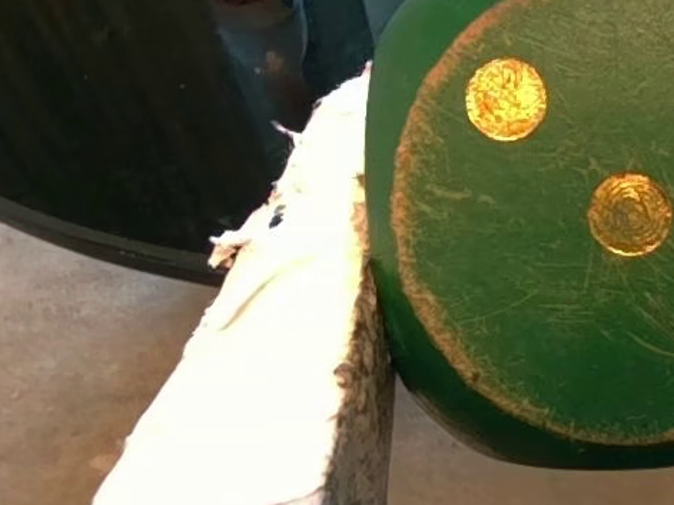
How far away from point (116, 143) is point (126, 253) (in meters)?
0.07

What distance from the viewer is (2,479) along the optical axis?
88.2cm

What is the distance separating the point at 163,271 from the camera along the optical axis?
406 mm

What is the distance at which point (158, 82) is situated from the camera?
1.595ft

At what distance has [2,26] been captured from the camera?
0.54m

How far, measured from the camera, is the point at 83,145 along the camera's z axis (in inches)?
18.28

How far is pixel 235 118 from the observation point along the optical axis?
1.499 feet

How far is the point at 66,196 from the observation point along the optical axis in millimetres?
441

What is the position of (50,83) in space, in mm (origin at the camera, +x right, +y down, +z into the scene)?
(-143, -87, 501)

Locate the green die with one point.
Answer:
[637, 199]

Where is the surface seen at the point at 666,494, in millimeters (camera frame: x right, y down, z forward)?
(262, 197, 719)

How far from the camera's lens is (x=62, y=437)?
89.4 centimetres
